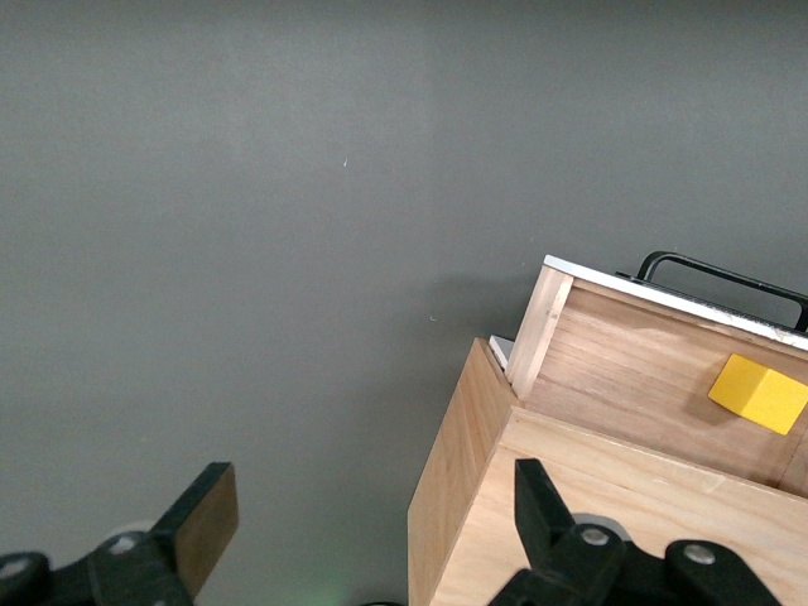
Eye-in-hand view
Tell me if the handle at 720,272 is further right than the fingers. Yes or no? yes
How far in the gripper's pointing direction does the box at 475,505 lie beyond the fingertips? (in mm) 231
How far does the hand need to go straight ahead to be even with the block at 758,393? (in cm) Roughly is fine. 26
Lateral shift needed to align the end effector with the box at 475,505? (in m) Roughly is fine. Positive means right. +0.07
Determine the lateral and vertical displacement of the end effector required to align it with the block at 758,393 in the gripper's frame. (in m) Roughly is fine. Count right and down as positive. (+0.31, +0.03)
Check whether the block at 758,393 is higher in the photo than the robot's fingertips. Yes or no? yes
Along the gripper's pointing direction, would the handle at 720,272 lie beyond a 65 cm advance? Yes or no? no
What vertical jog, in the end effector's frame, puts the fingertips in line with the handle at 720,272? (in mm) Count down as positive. -71
